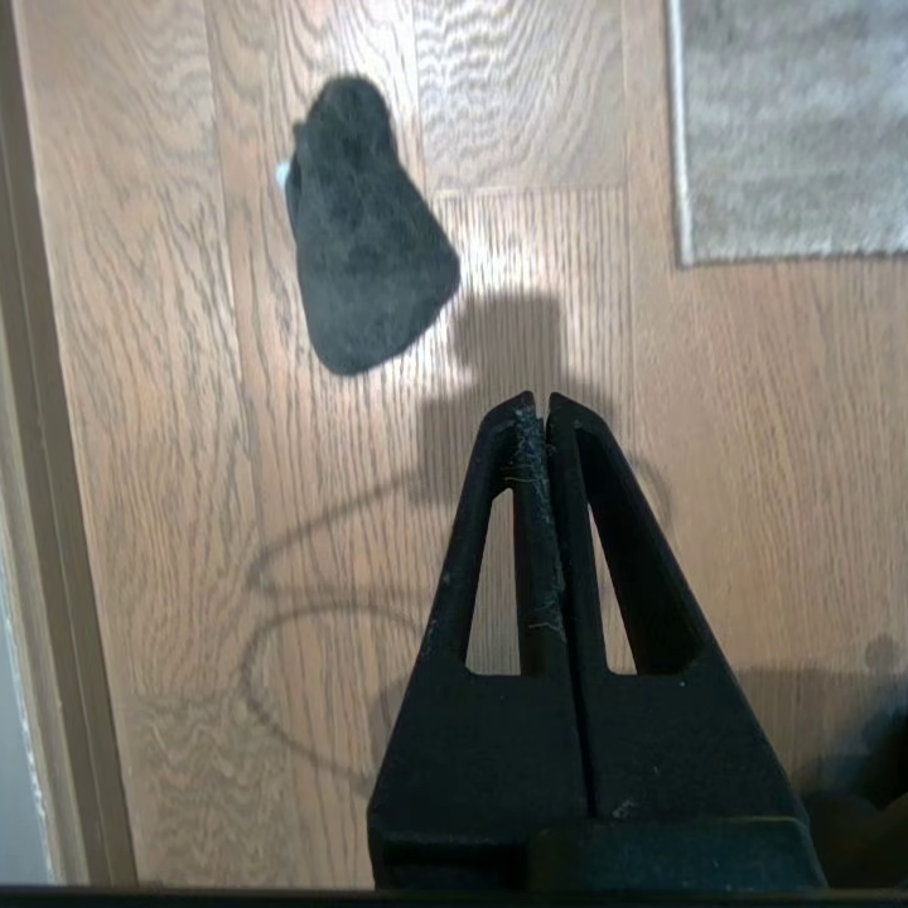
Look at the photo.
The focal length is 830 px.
Operator: Give me a length estimate for the fuzzy dark grey cloth at pixel <377, 260>. Use millimetres. Answer in JSON.
Robot: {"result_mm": 144}
Operator: distance from camera to the fuzzy dark grey cloth at pixel <377, 260>, in millimetres? Answer in JSON.
Robot: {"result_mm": 479}
